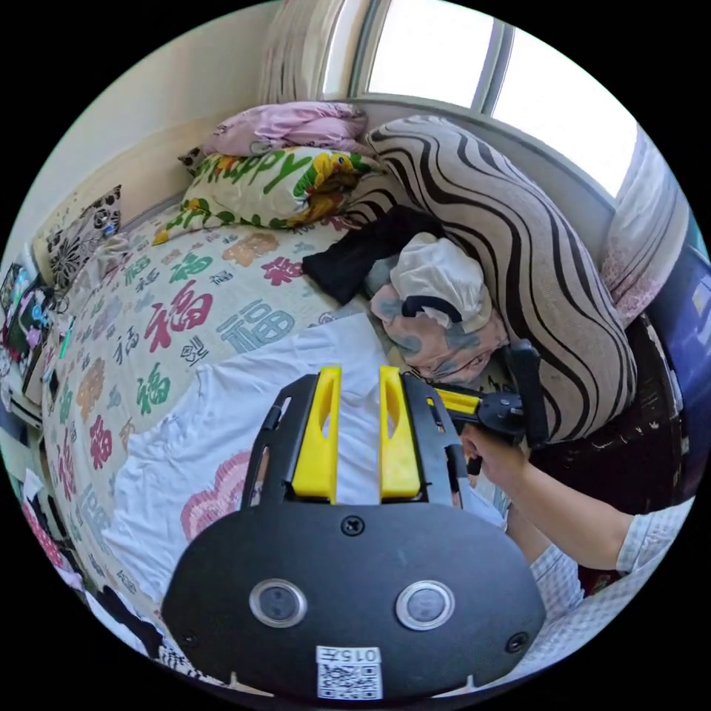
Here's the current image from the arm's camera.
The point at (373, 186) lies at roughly 582 millimetres from the camera.
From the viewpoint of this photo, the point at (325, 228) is 653 millimetres away.
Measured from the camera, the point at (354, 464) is 324 millimetres away.
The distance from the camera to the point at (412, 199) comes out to 441 millimetres.
